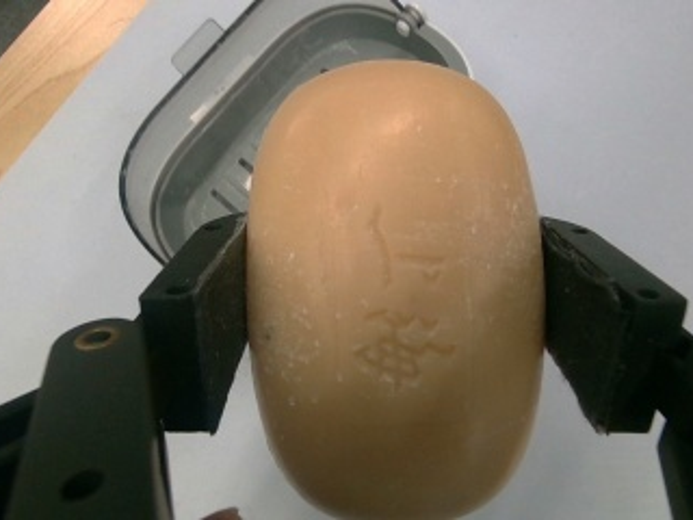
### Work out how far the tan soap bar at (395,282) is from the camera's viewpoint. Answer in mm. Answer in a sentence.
It's roughly 75 mm from the lens.

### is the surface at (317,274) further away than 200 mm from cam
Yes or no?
no

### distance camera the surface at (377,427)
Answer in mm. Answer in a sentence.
The surface at (377,427) sits about 77 mm away.

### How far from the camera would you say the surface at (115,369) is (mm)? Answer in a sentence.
The surface at (115,369) sits about 65 mm away.

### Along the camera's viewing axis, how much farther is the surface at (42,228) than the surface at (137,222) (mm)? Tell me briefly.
By about 55 mm.

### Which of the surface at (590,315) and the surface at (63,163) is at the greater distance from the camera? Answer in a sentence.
I think the surface at (63,163).

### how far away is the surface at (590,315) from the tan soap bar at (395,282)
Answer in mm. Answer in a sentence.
It's about 34 mm.

